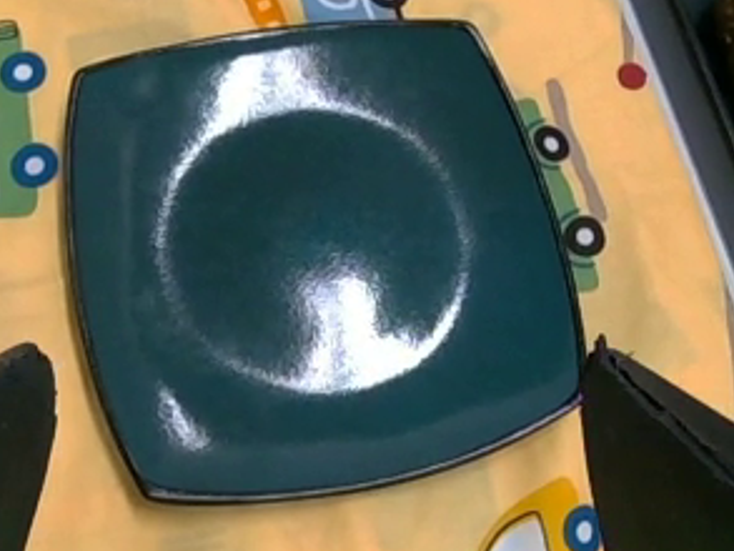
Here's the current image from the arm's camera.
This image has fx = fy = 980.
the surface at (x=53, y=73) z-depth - 15.8 inches
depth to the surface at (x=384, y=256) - 14.9 inches
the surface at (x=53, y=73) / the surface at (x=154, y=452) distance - 6.6 inches
